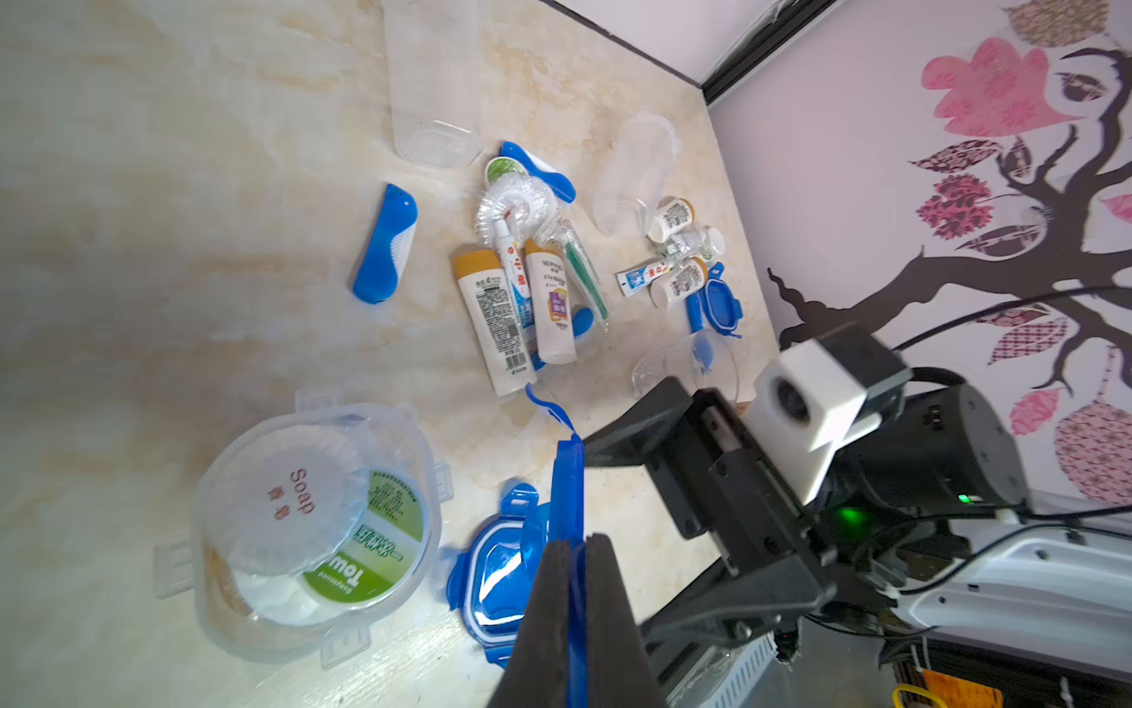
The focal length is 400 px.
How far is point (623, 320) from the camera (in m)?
0.48
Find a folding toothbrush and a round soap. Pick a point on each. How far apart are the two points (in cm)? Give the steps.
Folding toothbrush: pixel (385, 246), depth ≈ 31.1 cm
Round soap: pixel (289, 496), depth ≈ 12.9 cm
Difference across the image ≈ 12.8 cm
Depth difference = 31.1 − 12.9 = 18.2 cm
Distance = √(difference across the image² + depth difference²) = √(12.8² + 18.2²) = 22.3 cm
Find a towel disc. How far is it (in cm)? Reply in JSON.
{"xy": [373, 551], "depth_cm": 14.4}
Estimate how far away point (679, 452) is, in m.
0.26
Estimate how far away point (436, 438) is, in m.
0.31
